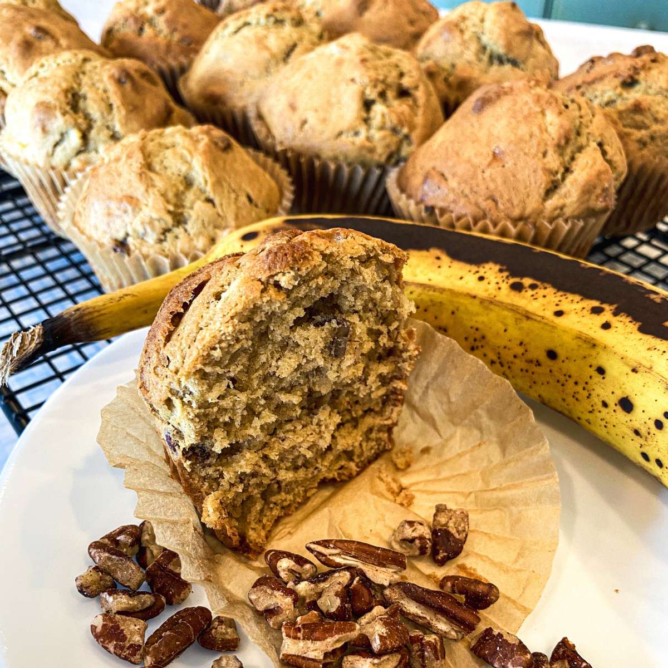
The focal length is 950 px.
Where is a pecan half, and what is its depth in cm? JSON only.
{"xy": [433, 609], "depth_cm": 20.8}
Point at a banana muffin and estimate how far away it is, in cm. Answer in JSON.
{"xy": [278, 373], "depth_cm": 21.6}
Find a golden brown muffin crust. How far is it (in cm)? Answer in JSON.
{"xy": [518, 157], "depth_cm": 28.8}
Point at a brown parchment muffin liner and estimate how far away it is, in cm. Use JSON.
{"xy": [154, 263], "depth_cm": 29.3}
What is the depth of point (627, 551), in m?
0.224
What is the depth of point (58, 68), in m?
0.329
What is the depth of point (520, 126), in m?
0.289
